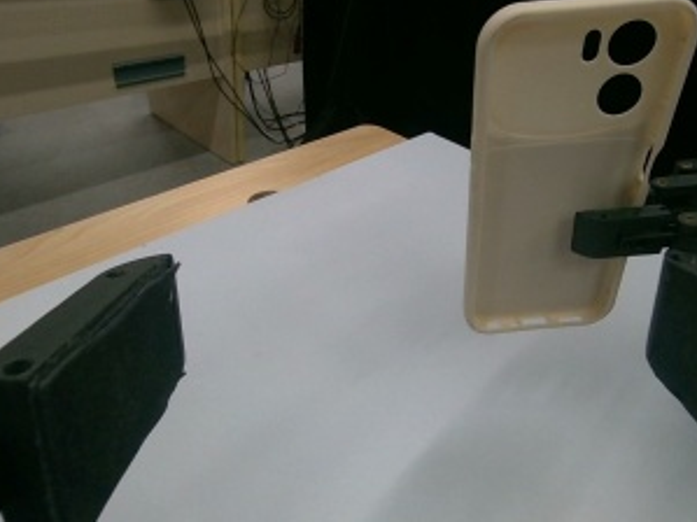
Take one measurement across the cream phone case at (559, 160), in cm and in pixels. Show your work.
Real size ≈ 8.3 cm
Edge pixels: (471, 157), (650, 165)
Apparent size = sqrt((650 - 471)^2 + (165 - 157)^2) = 179 px
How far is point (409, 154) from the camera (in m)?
0.607
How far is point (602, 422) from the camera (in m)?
0.327
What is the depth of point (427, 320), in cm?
38.7
